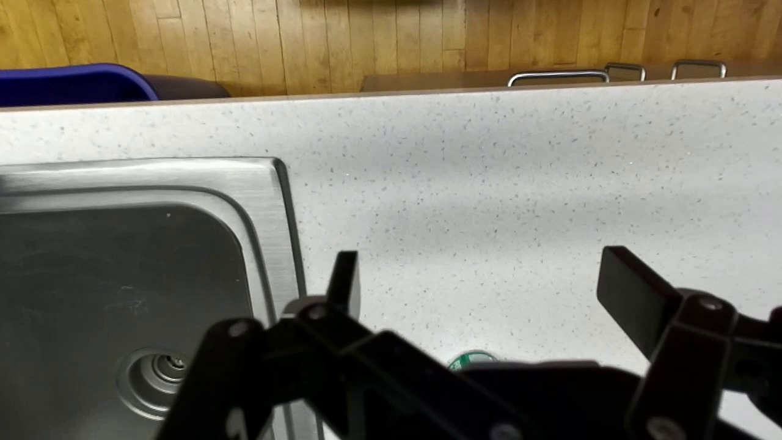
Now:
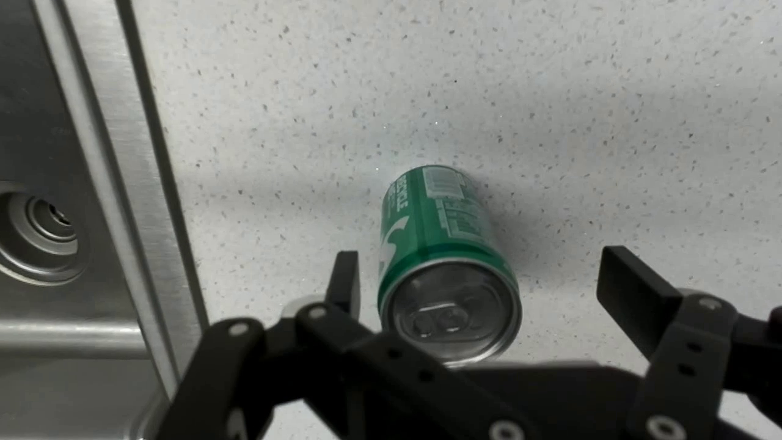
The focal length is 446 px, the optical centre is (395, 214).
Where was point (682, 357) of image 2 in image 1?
on the gripper
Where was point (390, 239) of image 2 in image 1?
hidden
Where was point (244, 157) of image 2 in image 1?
hidden
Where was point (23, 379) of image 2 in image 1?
out of view
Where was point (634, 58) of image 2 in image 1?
[583, 290]
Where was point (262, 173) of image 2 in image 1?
hidden
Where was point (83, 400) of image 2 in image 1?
out of view
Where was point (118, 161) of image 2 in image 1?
hidden
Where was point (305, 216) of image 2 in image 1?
hidden
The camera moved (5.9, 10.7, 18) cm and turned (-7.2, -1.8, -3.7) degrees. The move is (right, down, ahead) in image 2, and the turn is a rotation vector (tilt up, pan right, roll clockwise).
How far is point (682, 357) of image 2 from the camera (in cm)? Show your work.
Same point in image 1: it moves with the camera, so can't triangulate
Estimated depth ~ 8.6 cm
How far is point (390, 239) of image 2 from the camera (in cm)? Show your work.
Same point in image 1: hidden, so can't triangulate
Estimated depth ~ 19.2 cm
